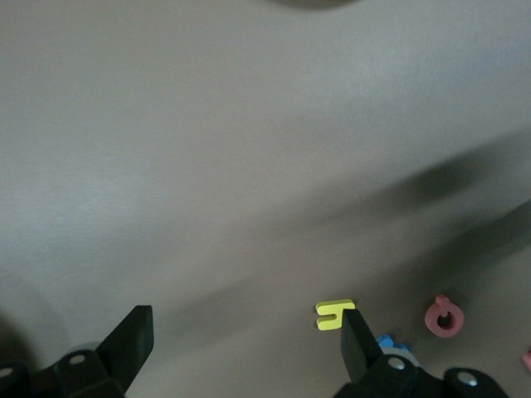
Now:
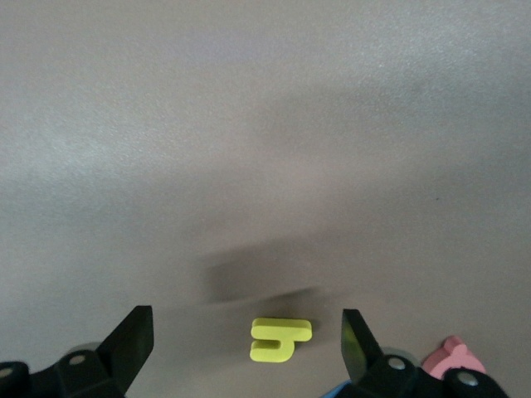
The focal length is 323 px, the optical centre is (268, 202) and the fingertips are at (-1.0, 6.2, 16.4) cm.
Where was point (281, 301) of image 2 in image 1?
[329, 289]
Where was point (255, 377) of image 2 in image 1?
[320, 342]
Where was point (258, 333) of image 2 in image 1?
[322, 311]
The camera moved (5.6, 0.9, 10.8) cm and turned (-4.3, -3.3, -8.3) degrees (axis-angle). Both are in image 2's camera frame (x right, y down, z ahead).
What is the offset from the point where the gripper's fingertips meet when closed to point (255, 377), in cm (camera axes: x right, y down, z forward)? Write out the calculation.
Match in image 1: (320, 342)
Lens distortion: small
Corrected for the turn = (320, 342) rotated by (4.3, 3.3, 8.3) degrees = (319, 322)
Parallax in x = 319 - 255 = 64 px
Pixels from centre = 319 - 268 = 51 px
Depth = (focal length · move right - pixels from centre · move ahead) / parallax = (323 · 5.6 - 51 · 10.8) / 64 = (1808.8 - 550.8) / 64 = 1258 / 64 = 19.7 cm
Right of the camera = (x - centre x) · depth / focal length = (255 - 268) · 19.7 / 323 = -0.8 cm
Down from the camera = (y - centre y) · depth / focal length = (377 - 202) · 19.7 / 323 = 10.7 cm
Offset = (right, down, depth) - fingertips = (-0.8, 10.7, 19.7) - (-1.0, 6.2, 16.4) = (0.2, 4.5, 3.3) cm
If I closed now, would that point be between the fingertips? no
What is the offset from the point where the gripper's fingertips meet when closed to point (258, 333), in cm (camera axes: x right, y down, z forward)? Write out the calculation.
Match in image 1: (322, 311)
Lens distortion: small
Corrected for the turn = (322, 311) rotated by (4.3, 3.3, 8.3) degrees = (325, 293)
Parallax in x = 325 - 258 = 67 px
Pixels from centre = 325 - 268 = 57 px
Depth = (focal length · move right - pixels from centre · move ahead) / parallax = (323 · 5.6 - 57 · 10.8) / 67 = (1808.8 - 615.6) / 67 = 1193.2 / 67 = 17.8 cm
Right of the camera = (x - centre x) · depth / focal length = (258 - 268) · 17.8 / 323 = -0.6 cm
Down from the camera = (y - centre y) · depth / focal length = (333 - 202) · 17.8 / 323 = 7.2 cm
Offset = (right, down, depth) - fingertips = (-0.6, 7.2, 17.8) - (-1.0, 6.2, 16.4) = (0.4, 1.0, 1.4) cm
If I closed now, would that point be between the fingertips? maybe
